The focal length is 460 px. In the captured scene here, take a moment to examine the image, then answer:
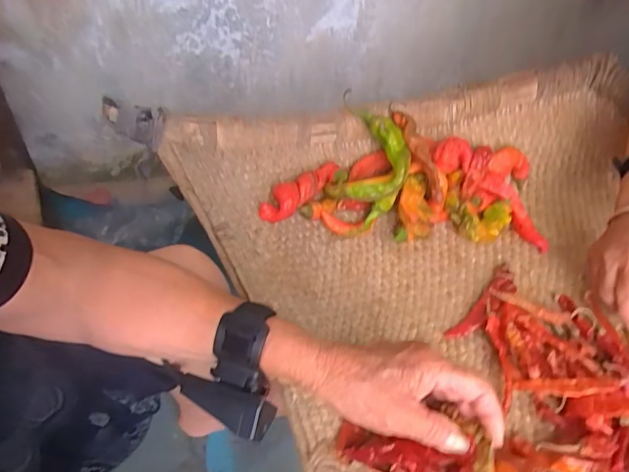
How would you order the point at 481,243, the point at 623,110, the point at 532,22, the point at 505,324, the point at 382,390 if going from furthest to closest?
1. the point at 532,22
2. the point at 623,110
3. the point at 481,243
4. the point at 505,324
5. the point at 382,390

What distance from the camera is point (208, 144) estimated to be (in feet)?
1.712

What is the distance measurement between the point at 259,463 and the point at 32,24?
2.445ft

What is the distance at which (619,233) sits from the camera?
18.97 inches

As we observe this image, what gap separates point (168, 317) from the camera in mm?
332

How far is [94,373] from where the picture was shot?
0.380 meters

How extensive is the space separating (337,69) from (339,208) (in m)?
0.564

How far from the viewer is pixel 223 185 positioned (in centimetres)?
52.7

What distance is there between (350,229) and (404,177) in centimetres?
8.6

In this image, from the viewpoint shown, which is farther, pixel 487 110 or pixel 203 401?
pixel 487 110

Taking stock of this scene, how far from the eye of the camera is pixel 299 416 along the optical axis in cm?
38.4

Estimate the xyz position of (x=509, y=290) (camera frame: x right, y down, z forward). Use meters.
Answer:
(0.210, 0.058, 0.497)

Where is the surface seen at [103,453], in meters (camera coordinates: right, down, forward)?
(-0.198, 0.204, 0.435)

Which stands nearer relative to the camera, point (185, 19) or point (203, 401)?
point (203, 401)

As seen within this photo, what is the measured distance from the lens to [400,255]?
0.546 m

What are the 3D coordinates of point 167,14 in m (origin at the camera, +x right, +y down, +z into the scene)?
(-0.241, -0.364, 0.762)

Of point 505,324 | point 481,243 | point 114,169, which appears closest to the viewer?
point 505,324

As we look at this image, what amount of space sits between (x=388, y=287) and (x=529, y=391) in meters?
0.169

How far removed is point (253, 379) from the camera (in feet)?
1.115

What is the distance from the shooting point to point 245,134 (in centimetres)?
52.8

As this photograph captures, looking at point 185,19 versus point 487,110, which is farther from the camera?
point 185,19

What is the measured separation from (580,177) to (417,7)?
0.555 metres

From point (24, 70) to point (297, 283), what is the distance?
1.877ft
